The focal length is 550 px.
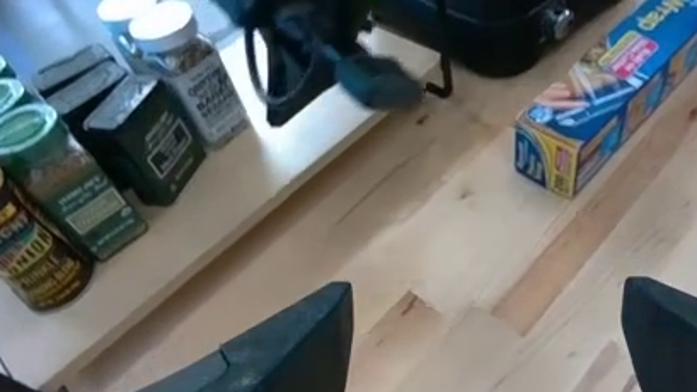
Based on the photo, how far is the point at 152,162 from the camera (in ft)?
1.375

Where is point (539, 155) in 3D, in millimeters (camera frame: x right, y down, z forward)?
(147, -31, 410)

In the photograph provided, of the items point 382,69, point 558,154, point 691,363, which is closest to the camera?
point 691,363

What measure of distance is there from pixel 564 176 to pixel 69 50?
2.862m

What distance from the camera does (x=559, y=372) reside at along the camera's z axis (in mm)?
333

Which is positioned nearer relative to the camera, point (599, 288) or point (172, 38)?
point (599, 288)

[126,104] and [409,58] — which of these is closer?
[126,104]

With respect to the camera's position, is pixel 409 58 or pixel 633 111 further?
pixel 409 58

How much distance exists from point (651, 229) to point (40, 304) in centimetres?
43.1

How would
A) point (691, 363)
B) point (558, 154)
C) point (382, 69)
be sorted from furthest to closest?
point (558, 154), point (382, 69), point (691, 363)

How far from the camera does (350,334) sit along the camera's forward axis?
10.7 cm

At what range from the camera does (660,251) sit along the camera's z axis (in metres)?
0.369

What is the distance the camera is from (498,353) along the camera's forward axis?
0.352 m

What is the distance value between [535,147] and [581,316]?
131 mm

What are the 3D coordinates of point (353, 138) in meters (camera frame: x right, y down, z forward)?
(0.006, -0.047, 0.466)

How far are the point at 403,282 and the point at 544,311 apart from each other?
10.4cm

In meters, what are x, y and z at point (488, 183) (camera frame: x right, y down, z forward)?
(0.117, -0.011, 0.448)

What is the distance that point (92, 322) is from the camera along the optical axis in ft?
1.286

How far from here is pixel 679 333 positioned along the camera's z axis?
7.7 centimetres

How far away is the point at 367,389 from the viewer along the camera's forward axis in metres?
0.359

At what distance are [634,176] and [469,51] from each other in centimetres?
20.1

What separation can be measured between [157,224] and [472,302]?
24.2 cm

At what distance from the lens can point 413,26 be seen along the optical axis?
565 mm
